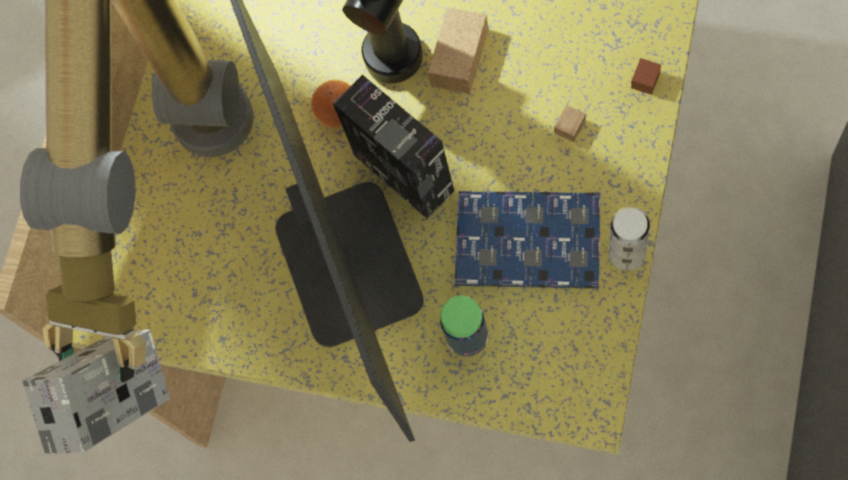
Q1. Which is the closer of the two, the spot at (10, 178) or the box at (458, 50)?
1: the spot at (10, 178)
2: the box at (458, 50)
A1. 2

Q2. Which is farther away in this picture, the spot at (354, 219) or the spot at (668, 243)?
1: the spot at (354, 219)
2: the spot at (668, 243)
A2. 2

Q3. Judging from the image, how far is the box at (458, 50) from the block at (570, 123)?
1: 42 cm
2: 20 cm
3: 10 cm
A3. 2

Q4. What is the true 3D distance from the spot at (10, 178) to the spot at (354, 219)?
1: 28 cm
2: 132 cm
3: 61 cm
4: 287 cm
A4. 2

